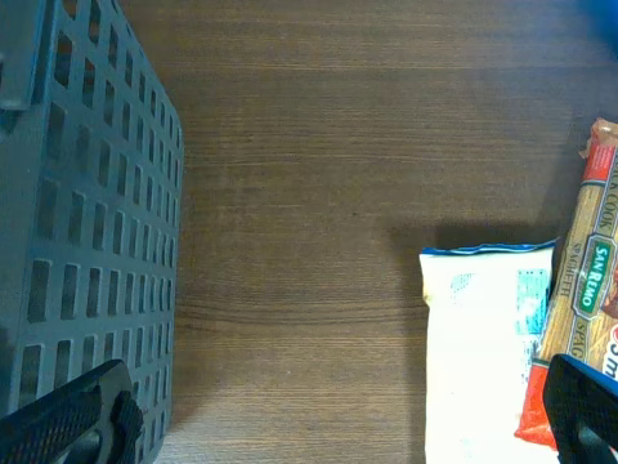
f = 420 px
In image terms, is the white packet at (487, 279) left of the end effector? Answer yes or no.
Answer: no
Give the up/down error between the gripper's forward axis and the dark grey basket at (70, 135), measured in the wrist camera view. [cm]
Answer: 2.4 up
find the forward offset of the dark grey basket at (70, 135) from the fingertips along the gripper's axis
[cm] Leave out the unit.
Answer: 13.8
